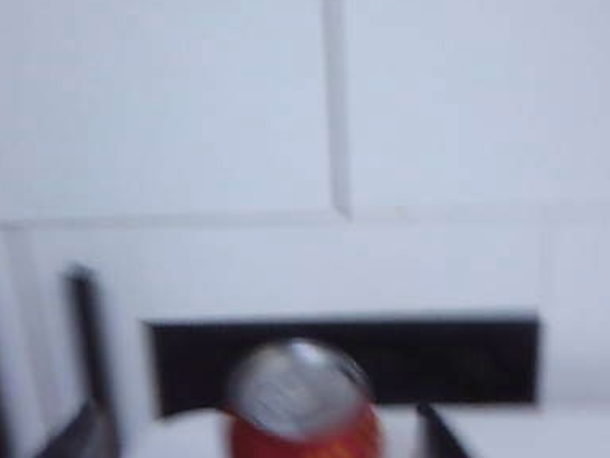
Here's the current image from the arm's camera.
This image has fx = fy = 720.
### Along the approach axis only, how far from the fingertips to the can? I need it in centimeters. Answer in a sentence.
For the fingertips to be even with the can, the arm must advance 10.9 centimeters.

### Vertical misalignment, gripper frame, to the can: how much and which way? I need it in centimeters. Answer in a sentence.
To line the gripper up with the can in its own frame, it must move 15.7 centimeters down.

